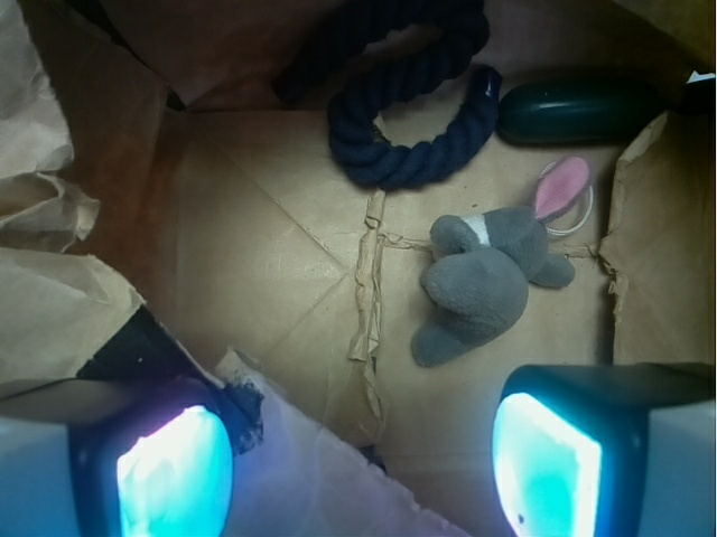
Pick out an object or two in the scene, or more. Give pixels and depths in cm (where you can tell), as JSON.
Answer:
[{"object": "gray animal", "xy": [489, 281], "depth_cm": 11.4}, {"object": "dark navy rope ring", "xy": [408, 118]}]

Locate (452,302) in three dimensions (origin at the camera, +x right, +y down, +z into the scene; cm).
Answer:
(3.3, 0.9, 11.1)

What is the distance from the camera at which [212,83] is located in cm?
15.2

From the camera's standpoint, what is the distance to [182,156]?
0.547 feet

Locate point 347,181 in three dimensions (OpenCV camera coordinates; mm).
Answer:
(3, -41, 165)

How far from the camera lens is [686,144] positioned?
0.502 ft

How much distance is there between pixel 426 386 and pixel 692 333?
127 mm

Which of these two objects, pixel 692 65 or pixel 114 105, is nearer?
pixel 114 105

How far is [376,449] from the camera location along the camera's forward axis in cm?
15.7

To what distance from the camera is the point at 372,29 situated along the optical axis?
136 mm

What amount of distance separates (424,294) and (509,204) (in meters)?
0.057

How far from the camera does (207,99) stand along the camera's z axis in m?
0.160

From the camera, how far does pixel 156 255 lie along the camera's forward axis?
6.32 inches

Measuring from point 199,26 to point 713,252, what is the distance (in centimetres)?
23.5

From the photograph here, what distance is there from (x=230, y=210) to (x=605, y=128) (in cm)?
16.7

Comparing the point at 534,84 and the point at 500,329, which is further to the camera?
the point at 534,84

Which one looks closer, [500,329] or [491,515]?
[500,329]

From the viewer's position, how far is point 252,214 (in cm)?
16.5
